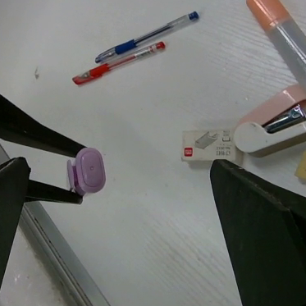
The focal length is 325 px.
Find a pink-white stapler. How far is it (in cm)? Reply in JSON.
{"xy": [276, 125], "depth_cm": 25.5}
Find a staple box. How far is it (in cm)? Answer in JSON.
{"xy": [211, 144], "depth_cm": 29.5}
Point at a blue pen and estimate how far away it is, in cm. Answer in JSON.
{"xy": [149, 35], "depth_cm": 38.7}
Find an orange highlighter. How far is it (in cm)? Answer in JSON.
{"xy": [293, 48], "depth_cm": 26.9}
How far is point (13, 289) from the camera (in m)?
0.45
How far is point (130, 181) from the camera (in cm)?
36.2
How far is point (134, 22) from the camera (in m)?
0.41
